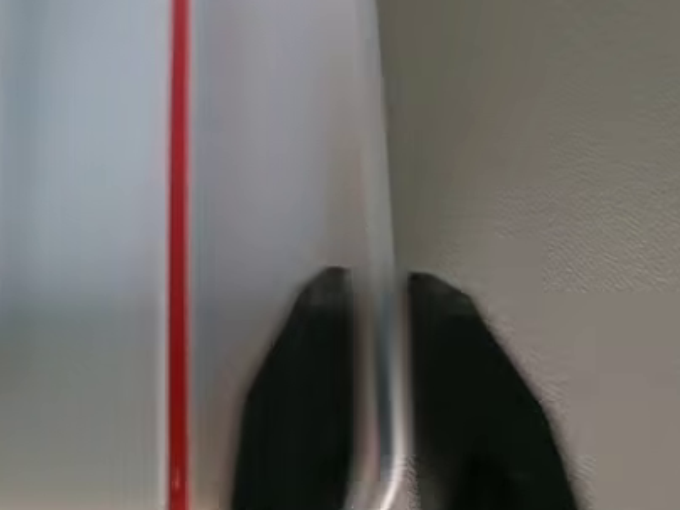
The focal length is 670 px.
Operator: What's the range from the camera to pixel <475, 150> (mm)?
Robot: 129
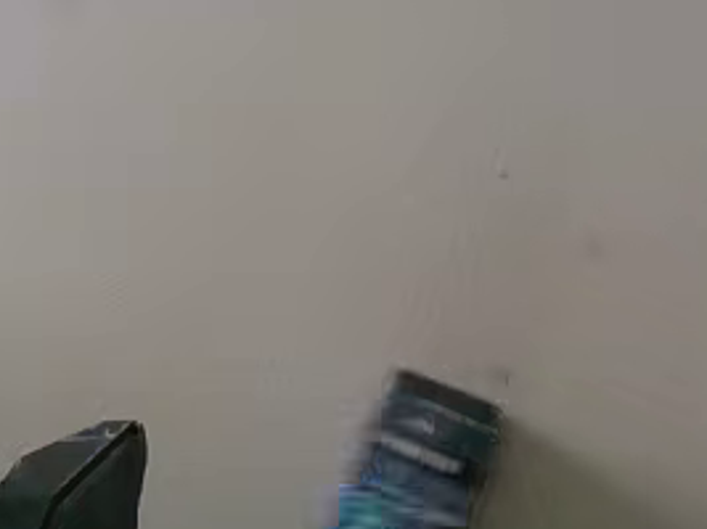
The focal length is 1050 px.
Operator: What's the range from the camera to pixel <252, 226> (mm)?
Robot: 169
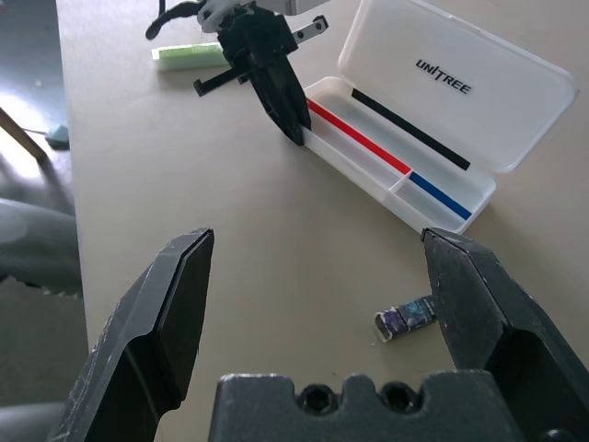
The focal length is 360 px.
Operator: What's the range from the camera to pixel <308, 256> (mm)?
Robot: 271
